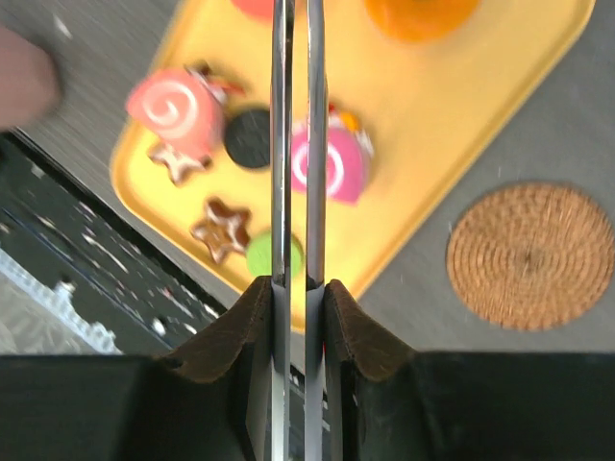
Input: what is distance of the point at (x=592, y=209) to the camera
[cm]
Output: 26.9 centimeters
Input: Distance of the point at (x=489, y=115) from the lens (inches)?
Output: 10.6 inches
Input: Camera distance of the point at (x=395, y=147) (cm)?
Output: 28.8 centimeters
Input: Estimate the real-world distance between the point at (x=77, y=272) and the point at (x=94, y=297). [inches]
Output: 1.1 inches
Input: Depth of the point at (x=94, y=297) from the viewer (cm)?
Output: 39.0 centimeters
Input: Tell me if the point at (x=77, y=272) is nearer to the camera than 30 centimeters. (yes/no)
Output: no
